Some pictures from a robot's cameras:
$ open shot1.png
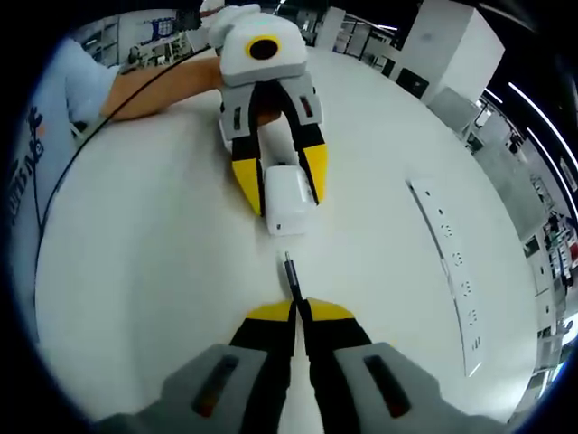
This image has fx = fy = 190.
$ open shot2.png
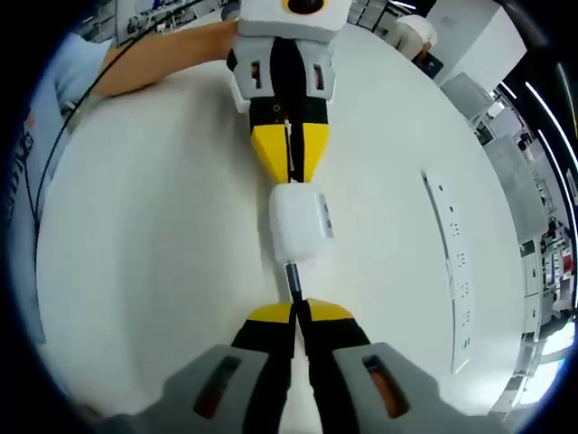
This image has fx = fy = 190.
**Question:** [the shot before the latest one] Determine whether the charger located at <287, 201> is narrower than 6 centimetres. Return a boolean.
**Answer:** True

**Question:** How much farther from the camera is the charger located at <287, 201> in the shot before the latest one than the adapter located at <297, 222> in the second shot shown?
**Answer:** 2.6 centimetres

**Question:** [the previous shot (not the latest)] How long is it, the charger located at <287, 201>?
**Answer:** ~5.6 centimetres

